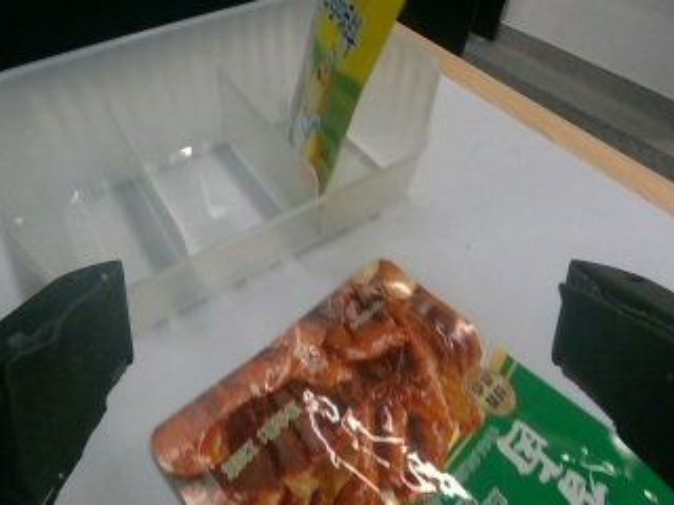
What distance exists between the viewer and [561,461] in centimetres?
20.7

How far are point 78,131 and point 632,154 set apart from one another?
1.513m

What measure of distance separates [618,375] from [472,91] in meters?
0.410

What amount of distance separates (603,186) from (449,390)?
8.19 inches

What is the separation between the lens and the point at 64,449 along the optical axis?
0.215 ft

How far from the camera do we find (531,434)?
21.4 cm

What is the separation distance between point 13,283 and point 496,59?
1.791 metres

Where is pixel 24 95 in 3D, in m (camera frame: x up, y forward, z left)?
(0.091, 0.249, 0.180)

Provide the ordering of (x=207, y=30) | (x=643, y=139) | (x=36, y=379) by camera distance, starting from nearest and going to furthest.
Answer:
1. (x=36, y=379)
2. (x=207, y=30)
3. (x=643, y=139)

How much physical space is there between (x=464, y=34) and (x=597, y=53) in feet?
1.868

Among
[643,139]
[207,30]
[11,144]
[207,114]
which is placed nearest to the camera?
[11,144]

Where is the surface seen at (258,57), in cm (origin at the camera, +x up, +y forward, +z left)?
(13.9, 32.3, 5.7)

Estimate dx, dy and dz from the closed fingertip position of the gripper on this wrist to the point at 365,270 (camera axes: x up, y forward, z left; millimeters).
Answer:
(-4, 159, -16)

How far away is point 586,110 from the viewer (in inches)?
59.50

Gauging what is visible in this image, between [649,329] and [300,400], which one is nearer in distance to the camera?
[649,329]

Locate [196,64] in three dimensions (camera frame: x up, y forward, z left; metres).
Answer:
(0.126, 0.299, 0.094)

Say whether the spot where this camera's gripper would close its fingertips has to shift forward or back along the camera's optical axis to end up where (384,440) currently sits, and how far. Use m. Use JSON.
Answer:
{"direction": "forward", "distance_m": 0.093}

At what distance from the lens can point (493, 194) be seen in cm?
32.6

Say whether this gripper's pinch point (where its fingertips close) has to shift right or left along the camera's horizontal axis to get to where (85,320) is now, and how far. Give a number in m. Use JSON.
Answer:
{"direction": "left", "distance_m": 0.041}

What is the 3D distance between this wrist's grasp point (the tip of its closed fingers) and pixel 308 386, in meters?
0.125

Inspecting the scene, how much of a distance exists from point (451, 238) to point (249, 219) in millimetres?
132

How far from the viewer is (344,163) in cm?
34.2

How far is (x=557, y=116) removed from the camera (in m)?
0.423

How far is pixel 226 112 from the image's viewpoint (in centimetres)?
32.6

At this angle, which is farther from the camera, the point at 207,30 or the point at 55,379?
the point at 207,30

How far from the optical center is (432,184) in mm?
330

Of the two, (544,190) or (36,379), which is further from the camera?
(544,190)
